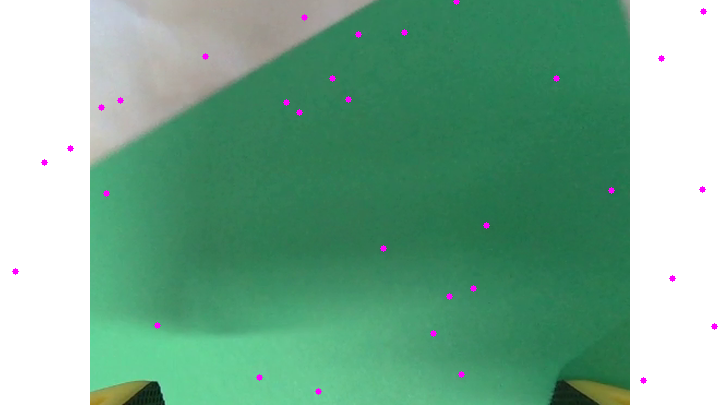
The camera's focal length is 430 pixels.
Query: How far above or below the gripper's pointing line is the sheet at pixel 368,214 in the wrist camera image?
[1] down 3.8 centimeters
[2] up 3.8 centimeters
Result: 2
